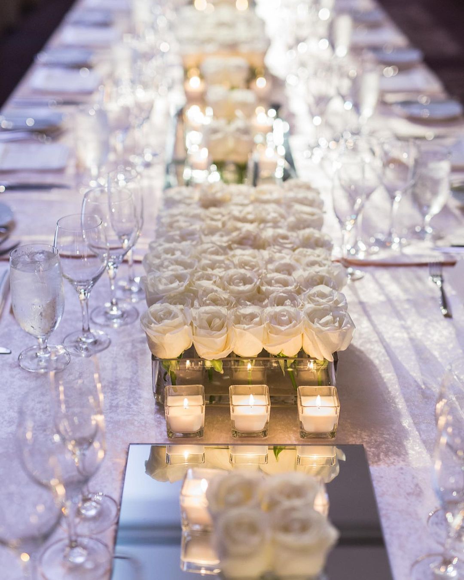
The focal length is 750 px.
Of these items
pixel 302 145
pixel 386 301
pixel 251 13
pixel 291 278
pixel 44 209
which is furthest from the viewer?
pixel 251 13

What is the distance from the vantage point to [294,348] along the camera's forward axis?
4.23 feet

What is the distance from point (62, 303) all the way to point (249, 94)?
153 centimetres

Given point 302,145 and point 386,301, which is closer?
point 386,301

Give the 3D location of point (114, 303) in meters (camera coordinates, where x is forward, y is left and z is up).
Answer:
(1.66, 0.26, -0.03)

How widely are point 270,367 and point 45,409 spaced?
1.52 ft

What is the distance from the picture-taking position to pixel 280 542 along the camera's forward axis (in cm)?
83

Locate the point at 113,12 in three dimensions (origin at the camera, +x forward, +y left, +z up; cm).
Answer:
(417, 66, 155)

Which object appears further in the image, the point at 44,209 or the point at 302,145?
the point at 302,145

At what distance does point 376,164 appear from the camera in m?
1.93

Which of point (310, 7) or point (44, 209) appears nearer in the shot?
point (44, 209)

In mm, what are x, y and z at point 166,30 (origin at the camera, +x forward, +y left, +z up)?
(3771, 333, 1308)

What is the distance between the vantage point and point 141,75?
8.52ft

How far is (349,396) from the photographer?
1.38 meters

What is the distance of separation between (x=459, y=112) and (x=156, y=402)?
6.54ft

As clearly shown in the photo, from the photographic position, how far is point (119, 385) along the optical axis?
140cm

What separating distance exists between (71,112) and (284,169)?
3.12 ft

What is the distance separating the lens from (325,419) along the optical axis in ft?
4.09

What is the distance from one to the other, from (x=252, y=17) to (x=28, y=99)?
1.20 meters

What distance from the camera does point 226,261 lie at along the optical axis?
4.86 ft

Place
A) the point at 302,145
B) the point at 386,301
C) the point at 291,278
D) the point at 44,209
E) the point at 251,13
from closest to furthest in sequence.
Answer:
the point at 291,278 < the point at 386,301 < the point at 44,209 < the point at 302,145 < the point at 251,13

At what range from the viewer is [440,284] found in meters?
1.76

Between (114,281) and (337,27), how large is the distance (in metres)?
2.14
